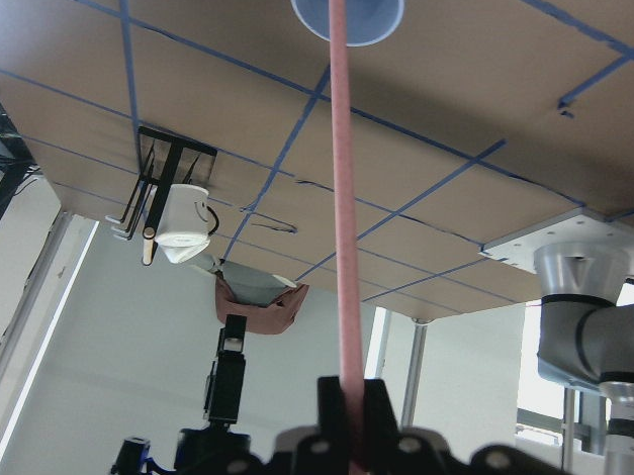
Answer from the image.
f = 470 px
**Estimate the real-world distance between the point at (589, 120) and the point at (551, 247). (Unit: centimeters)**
Straight line: 33.5 cm.

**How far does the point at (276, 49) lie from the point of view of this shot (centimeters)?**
It's 53.5 cm away.

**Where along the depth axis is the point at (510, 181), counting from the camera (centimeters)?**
Around 67.8 cm.

